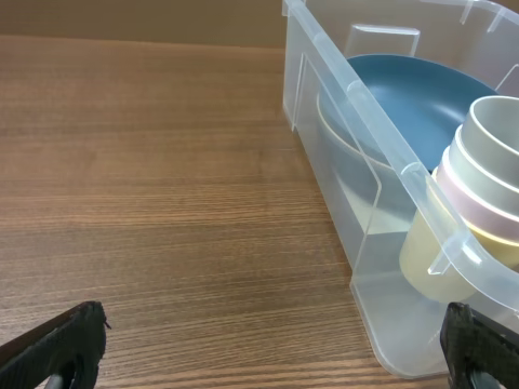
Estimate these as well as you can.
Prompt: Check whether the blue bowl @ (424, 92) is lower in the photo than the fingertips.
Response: No

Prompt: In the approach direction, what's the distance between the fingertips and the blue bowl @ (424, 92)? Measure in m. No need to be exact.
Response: 0.34 metres

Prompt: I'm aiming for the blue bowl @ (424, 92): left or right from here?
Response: Right

